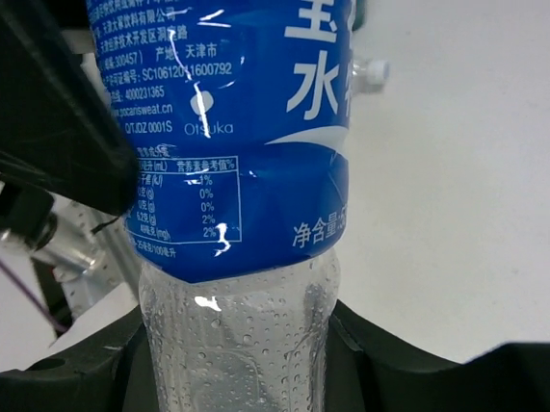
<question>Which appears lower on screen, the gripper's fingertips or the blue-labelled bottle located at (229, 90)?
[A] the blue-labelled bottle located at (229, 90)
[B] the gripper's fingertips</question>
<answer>[B] the gripper's fingertips</answer>
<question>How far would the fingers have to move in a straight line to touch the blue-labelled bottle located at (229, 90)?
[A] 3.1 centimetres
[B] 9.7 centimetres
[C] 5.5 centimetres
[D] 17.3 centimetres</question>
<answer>[B] 9.7 centimetres</answer>
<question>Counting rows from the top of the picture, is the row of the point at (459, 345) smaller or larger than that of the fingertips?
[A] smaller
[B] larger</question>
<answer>[B] larger</answer>
